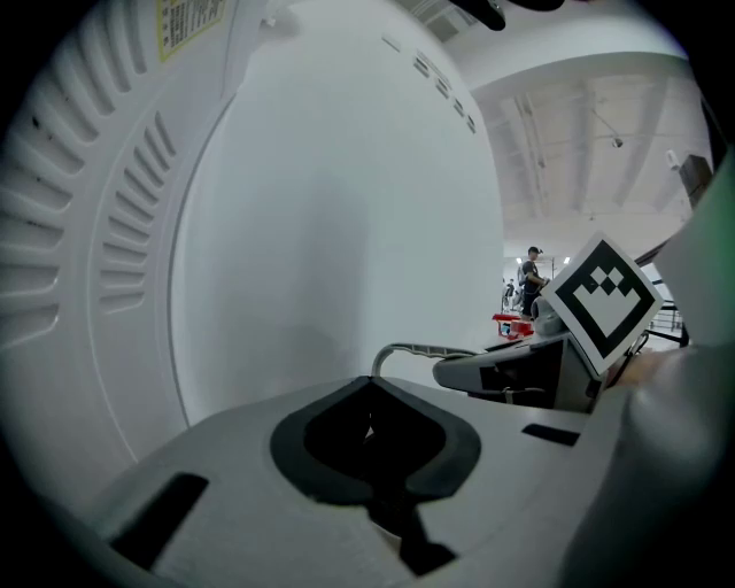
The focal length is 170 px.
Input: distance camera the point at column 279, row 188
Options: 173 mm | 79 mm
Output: 173 mm
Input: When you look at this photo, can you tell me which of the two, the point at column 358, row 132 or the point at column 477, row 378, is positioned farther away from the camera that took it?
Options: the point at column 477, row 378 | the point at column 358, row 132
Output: the point at column 358, row 132
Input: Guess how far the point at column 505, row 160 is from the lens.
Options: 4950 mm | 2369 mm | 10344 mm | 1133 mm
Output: 2369 mm
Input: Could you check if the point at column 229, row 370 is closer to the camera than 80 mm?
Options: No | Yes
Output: No
